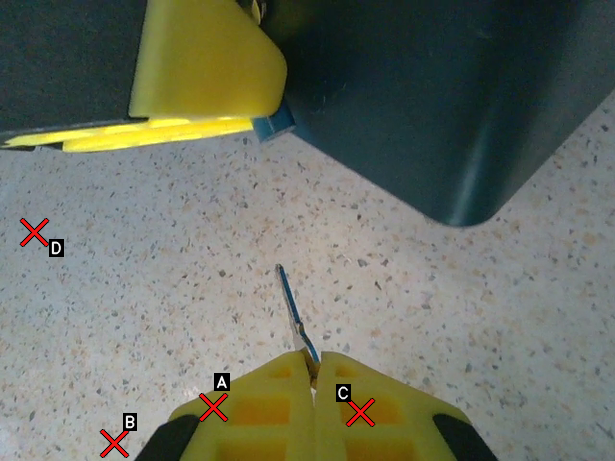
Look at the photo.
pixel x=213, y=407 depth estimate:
6.7 cm
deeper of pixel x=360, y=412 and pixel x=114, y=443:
Pixel x=114, y=443
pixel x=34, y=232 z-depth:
25.6 cm
